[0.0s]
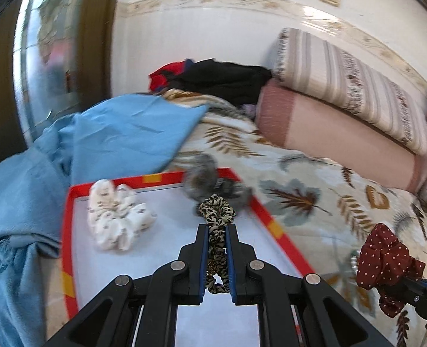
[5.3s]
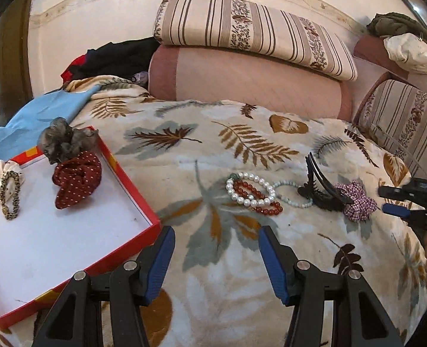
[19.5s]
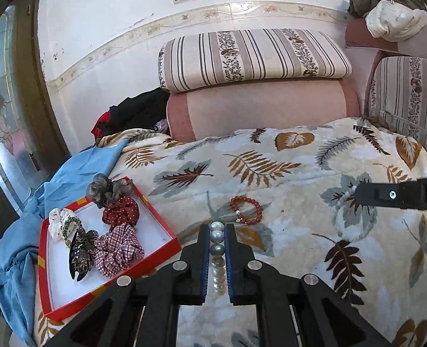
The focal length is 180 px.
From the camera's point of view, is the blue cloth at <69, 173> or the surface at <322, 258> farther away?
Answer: I think the blue cloth at <69, 173>.
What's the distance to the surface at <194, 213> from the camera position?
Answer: Looks like 30.9 centimetres.
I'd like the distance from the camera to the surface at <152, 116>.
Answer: Maybe 73.5 centimetres.
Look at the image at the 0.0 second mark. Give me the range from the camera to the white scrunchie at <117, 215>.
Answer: 18.2 centimetres, roughly.
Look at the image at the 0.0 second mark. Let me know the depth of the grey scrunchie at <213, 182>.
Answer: Around 23.3 centimetres.
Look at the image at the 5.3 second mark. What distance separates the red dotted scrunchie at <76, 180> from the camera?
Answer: About 16.8 centimetres from the camera.
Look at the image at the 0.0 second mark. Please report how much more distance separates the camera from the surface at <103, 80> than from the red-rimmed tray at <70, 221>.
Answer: Roughly 63.6 centimetres.
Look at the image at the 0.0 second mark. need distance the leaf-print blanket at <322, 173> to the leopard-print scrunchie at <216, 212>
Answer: approx 41.4 centimetres
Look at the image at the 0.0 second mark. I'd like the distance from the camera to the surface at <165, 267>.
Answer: About 7.5 centimetres.
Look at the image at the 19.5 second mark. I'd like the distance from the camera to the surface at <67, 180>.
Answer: Around 52.3 centimetres.
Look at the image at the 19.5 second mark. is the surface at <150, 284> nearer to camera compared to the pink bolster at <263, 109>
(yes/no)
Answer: Yes
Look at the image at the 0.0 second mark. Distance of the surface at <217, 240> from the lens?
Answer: About 11.2 centimetres.
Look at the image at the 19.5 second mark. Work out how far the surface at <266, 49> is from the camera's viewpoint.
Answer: Roughly 52.9 centimetres from the viewpoint.
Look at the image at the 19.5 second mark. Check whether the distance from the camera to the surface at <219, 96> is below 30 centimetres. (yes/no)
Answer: No
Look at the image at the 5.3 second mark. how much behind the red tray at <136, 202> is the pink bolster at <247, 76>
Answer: 32.4 centimetres, approximately.
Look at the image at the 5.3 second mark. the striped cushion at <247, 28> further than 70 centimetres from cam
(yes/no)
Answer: No
